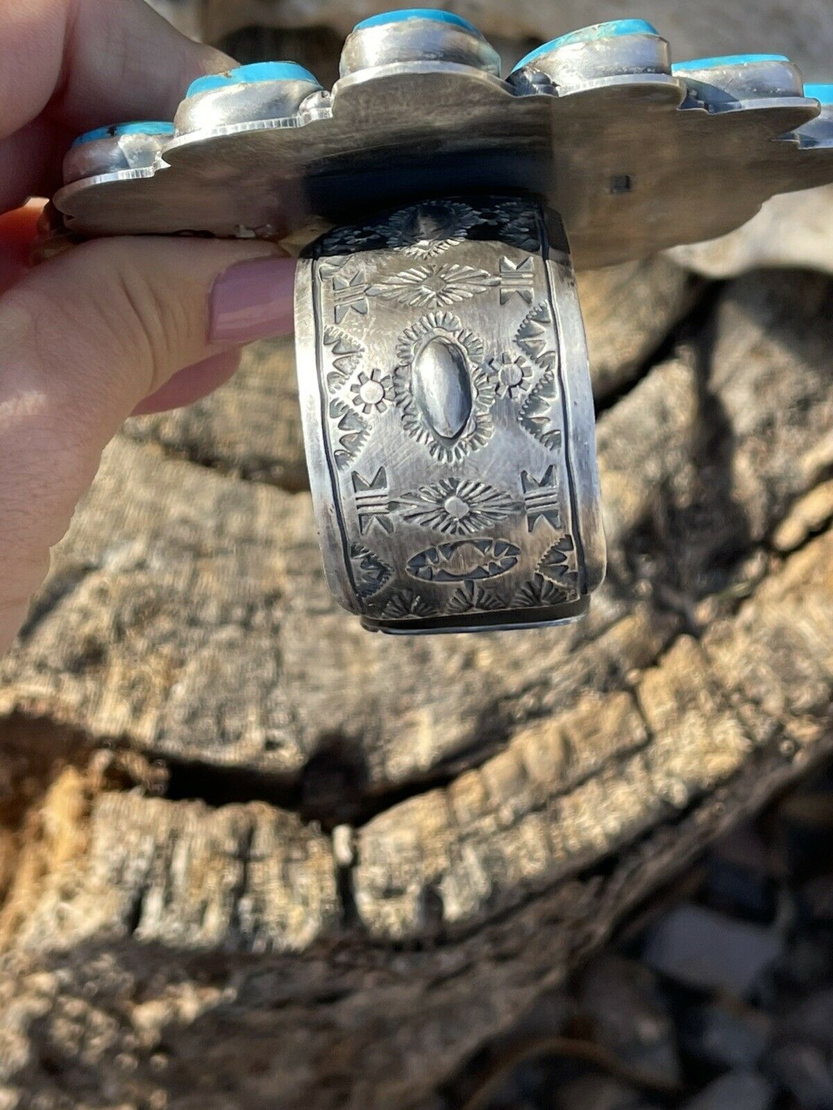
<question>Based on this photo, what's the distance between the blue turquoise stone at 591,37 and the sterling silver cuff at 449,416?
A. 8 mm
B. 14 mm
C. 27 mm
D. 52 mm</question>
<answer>D</answer>
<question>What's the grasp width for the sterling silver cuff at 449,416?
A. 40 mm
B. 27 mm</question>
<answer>A</answer>
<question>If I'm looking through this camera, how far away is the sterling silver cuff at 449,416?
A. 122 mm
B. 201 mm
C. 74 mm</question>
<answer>B</answer>
